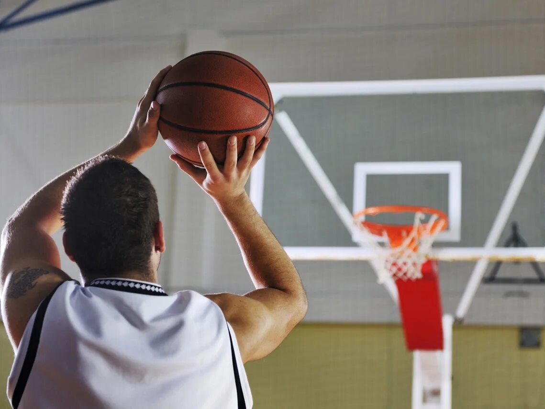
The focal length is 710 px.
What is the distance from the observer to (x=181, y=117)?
5.45 ft

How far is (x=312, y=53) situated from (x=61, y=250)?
328 cm

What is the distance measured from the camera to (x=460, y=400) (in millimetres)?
6206

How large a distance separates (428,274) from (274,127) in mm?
2397

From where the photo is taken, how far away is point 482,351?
20.5 ft

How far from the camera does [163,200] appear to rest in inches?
281

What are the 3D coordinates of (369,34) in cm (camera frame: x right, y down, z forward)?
(97, -170, 708)

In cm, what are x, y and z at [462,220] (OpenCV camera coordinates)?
(154, 13, 570)

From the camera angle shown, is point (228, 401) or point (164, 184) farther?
point (164, 184)

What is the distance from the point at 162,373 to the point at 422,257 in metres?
3.40

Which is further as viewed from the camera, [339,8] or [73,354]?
[339,8]

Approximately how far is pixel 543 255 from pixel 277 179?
7.64 feet

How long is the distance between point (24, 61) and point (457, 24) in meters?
4.65

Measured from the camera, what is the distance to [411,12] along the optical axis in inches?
277

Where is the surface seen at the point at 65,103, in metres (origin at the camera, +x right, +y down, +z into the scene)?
(-2.22, -1.08, 7.62)

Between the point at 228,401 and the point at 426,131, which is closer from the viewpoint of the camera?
the point at 228,401

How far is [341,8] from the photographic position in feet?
23.7

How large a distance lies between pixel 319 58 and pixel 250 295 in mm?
5972

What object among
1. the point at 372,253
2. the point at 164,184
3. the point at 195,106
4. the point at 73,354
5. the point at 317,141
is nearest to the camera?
the point at 73,354

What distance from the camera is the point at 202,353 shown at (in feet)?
3.89

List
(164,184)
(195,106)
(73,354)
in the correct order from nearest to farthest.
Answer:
(73,354), (195,106), (164,184)

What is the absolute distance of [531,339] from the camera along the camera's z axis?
20.2ft

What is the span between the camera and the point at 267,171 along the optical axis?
20.2 feet
